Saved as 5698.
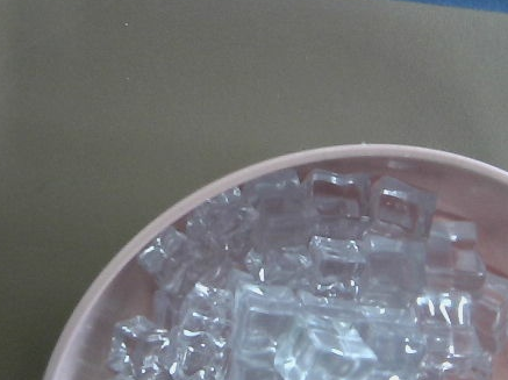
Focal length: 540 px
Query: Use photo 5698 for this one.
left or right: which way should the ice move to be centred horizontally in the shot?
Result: Left
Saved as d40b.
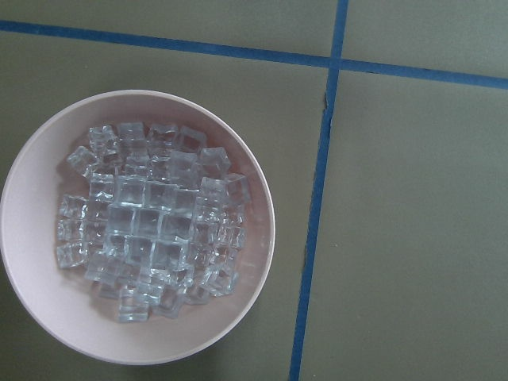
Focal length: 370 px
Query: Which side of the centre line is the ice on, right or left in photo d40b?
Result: Left
